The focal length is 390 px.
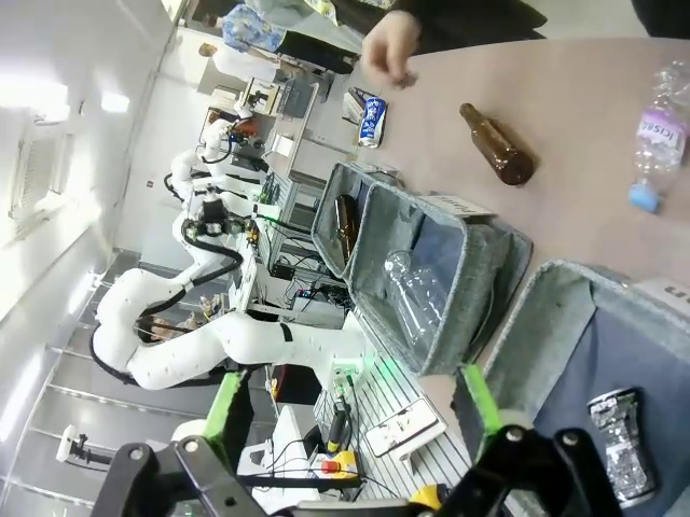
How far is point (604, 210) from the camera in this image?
368mm

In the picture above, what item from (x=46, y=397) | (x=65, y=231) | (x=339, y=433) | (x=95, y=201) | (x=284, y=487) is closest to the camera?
(x=284, y=487)

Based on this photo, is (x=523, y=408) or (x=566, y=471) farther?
(x=523, y=408)

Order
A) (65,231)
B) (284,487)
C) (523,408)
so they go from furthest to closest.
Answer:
1. (65,231)
2. (284,487)
3. (523,408)

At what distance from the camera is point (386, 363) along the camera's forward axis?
97.2cm

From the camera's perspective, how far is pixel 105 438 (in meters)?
2.59

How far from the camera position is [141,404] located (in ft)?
10.34

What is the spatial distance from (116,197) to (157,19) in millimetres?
2310

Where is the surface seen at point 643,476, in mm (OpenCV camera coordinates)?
(255, 179, 225)

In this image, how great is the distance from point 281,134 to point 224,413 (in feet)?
7.52

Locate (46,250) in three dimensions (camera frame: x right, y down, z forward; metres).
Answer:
(-2.478, -0.140, 2.568)

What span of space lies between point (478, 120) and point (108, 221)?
4.84 m

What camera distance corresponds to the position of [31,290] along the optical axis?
237.6 centimetres

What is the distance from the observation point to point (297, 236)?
2364mm

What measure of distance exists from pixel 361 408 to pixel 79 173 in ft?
11.11

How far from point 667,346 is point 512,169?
0.30 metres

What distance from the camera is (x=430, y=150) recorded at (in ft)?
2.40

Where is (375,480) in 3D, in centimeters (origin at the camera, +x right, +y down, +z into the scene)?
(7.7, 53.0, 86.4)

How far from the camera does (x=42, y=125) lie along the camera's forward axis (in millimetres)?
1992

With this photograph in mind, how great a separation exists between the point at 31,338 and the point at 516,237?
346.3 cm

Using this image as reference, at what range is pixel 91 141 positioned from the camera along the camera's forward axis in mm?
3024

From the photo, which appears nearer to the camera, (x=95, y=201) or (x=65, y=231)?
(x=65, y=231)

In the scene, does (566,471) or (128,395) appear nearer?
(566,471)
